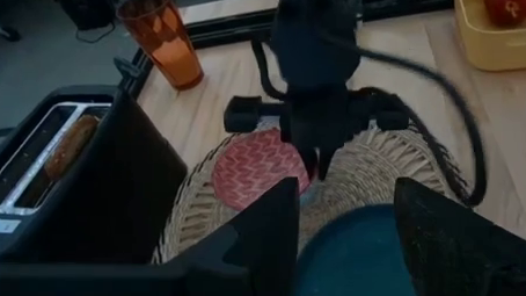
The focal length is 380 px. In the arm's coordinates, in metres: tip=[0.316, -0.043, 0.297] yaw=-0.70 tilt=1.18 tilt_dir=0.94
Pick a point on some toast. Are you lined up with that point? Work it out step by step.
Toast: pixel (67, 146)
Where the gripper would land, going straight down: below the image
Error right in the image ≈ -0.288 m
Error up in the image ≈ 0.198 m
Image right, in the arm's axes = (cos(yaw), sin(yaw)) = (cos(-0.70), sin(-0.70)) = (0.765, -0.644)
Image up, in the arm's axes = (-sin(yaw), cos(yaw)) = (0.644, 0.765)
Move = error right × image right + error up × image up = -0.288 × (0.765, -0.644) + 0.198 × (0.644, 0.765) = (-0.093, 0.337) m
Target = tip + move = (0.316, -0.043) + (-0.093, 0.337) = (0.223, 0.294) m
Length of the move = √((-0.093)² + 0.337²) = 0.350 m
Lined up (within 0.02 m)? 0.350 ≥ 0.02, so no
